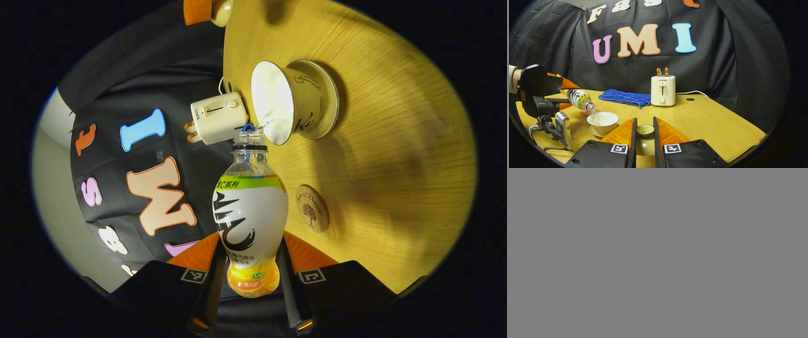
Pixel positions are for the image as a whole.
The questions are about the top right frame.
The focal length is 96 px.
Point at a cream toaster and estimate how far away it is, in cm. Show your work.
Position in the image: (663, 91)
Edge pixels: (651, 91), (675, 91)
Size in pixels = 675 - 651 = 24 px
Actual size ≈ 12.9 cm
Depth = focal length * actual size / size in pixels = 96 * 12.9 / 24 = 51.6 cm
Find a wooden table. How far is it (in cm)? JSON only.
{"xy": [709, 122], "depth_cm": 25.9}
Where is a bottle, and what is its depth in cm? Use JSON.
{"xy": [579, 98], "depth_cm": 19.4}
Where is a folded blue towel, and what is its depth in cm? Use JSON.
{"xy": [624, 98], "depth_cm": 55.9}
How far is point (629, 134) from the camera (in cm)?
9.1
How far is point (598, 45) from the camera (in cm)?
97.8
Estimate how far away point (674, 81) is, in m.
0.480
